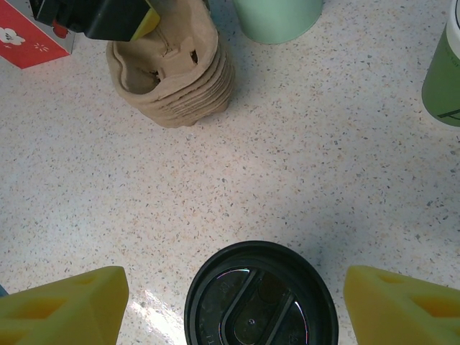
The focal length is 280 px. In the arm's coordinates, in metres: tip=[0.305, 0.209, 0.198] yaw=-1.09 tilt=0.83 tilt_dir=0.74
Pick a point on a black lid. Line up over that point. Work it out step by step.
Black lid: at (260, 297)
Spot straight below the gripper: (267, 277)
Error right in the image ≈ -0.005 m
Error up in the image ≈ -0.010 m
Image right, in the arm's axes = (cos(yaw), sin(yaw)) = (cos(-1.09), sin(-1.09)) = (0.462, -0.887)
Image up, in the arm's axes = (-sin(yaw), cos(yaw)) = (0.887, 0.462)
Move = error right × image right + error up × image up = -0.005 × (0.462, -0.887) + (-0.010) × (0.887, 0.462) = (-0.011, 0.000) m
New position = tip + move = (0.305, 0.209) + (-0.011, 0.000) = (0.294, 0.209) m
Length of the move = √((-0.011)² + 0.000²) = 0.011 m
Lined up to begin with (within 0.02 m)? 0.011 < 0.02, so yes
